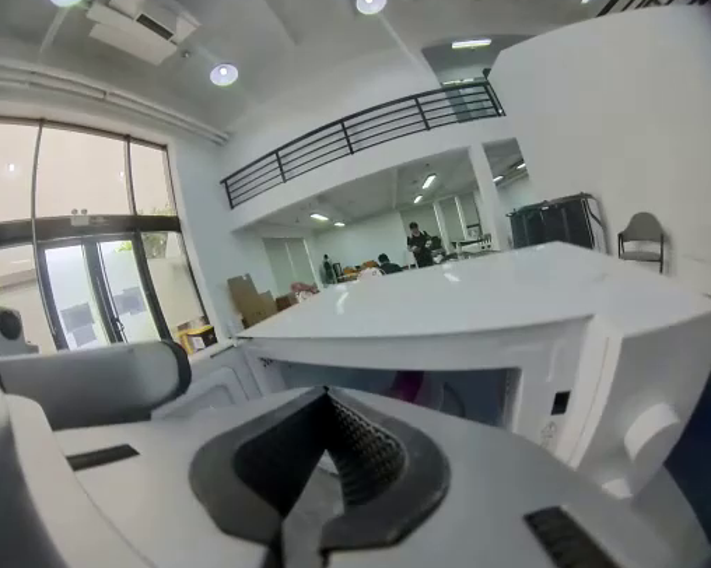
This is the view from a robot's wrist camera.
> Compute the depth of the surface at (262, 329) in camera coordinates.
0.25m.
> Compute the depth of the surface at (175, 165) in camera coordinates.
3.03m.
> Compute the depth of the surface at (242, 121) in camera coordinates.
3.79m.
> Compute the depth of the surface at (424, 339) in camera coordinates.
0.14m.
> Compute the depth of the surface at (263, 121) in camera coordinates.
3.72m.
